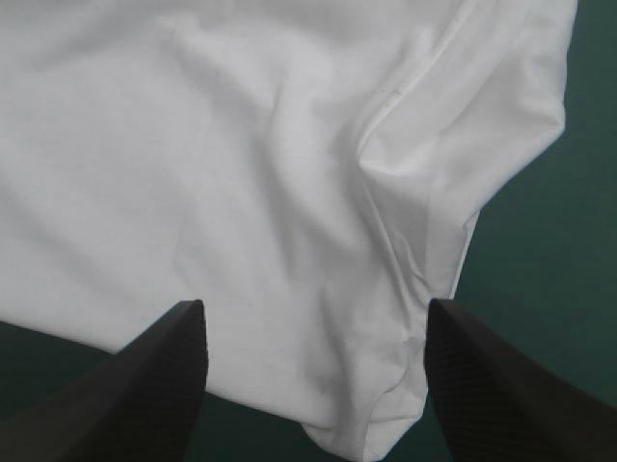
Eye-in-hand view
Would a move to the left bring the gripper in line with the cover @ (x=241, y=212)? yep
What left-right and up-down translation of the end effector aligns it with the T-shirt @ (x=194, y=144), leaving depth alone? Reply in plain English. That's 6.5 cm left and 1.2 cm up.
Along the approach direction, how far must the gripper still advance to reach the cover @ (x=241, y=212)? Reply in plain English. I'd say 14.1 cm.
